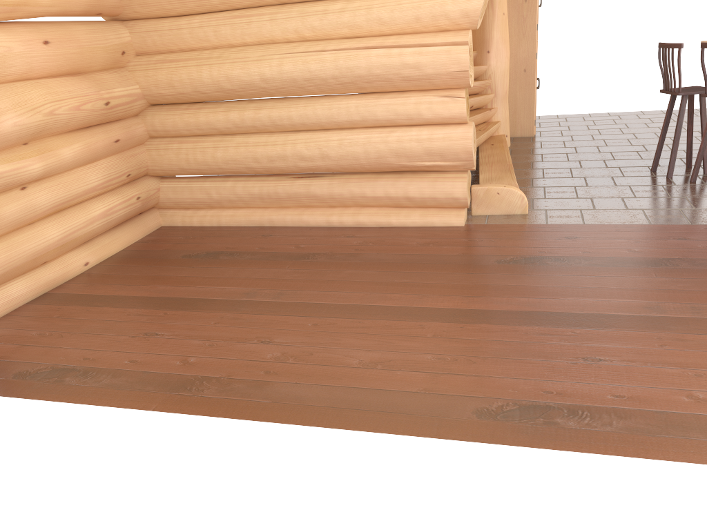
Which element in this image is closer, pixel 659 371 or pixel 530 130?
pixel 659 371

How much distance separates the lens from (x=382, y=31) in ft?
16.9

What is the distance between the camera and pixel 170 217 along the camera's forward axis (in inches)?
244

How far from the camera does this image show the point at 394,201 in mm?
5559

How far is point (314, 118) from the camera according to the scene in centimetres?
546

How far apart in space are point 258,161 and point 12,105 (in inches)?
81.6

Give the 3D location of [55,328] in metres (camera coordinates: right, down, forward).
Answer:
(-2.01, 0.43, 4.13)

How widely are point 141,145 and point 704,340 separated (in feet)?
16.6

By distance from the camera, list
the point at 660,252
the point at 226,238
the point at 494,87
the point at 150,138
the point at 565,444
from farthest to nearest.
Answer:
1. the point at 494,87
2. the point at 150,138
3. the point at 226,238
4. the point at 660,252
5. the point at 565,444

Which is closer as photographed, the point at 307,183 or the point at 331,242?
the point at 331,242

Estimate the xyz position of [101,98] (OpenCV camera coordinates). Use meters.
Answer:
(-2.14, -1.42, 5.21)

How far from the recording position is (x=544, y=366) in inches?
126

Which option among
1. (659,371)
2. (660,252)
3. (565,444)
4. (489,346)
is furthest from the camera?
(660,252)

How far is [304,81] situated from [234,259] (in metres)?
1.65

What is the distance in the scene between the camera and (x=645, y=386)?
295cm

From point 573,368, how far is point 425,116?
2.77m

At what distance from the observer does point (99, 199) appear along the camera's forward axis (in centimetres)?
542

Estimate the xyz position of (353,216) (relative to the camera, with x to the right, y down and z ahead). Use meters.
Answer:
(0.00, -0.45, 5.67)

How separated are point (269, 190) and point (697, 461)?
14.1ft

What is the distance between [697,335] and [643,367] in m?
0.50

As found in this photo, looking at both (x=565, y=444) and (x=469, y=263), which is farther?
(x=469, y=263)

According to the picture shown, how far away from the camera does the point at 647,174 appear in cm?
653

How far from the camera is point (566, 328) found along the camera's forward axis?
11.6ft
